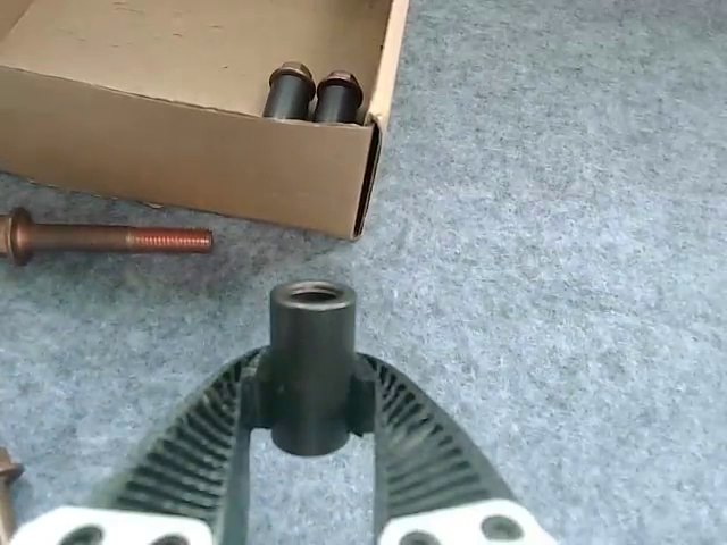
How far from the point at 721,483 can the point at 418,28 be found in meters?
0.238

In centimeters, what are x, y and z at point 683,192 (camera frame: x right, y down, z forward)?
(14.7, -3.2, 23.2)

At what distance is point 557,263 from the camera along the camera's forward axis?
0.680 feet

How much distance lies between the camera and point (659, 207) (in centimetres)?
22.6

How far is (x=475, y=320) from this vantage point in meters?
0.192

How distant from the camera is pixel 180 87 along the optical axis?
23.2 centimetres

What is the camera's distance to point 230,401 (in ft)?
0.334

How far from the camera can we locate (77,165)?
7.28 inches

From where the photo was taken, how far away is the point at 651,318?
19.9cm

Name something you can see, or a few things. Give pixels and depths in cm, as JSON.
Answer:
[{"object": "cardboard box", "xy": [193, 147], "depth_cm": 16.4}, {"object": "long bolt", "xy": [108, 239], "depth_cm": 18.4}, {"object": "upright black sleeve", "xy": [311, 341], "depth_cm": 10.6}]

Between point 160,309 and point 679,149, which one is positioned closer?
point 160,309

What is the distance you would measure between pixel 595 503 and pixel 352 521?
0.254ft

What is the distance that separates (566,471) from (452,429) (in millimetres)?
95

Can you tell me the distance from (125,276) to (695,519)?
0.681ft

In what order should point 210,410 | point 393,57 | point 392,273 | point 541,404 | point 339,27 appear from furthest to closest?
1. point 339,27
2. point 392,273
3. point 541,404
4. point 393,57
5. point 210,410

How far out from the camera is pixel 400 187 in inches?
8.60

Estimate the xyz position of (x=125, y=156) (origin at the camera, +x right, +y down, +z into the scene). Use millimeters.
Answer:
(-78, -36, 175)

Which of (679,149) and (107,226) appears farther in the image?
(679,149)
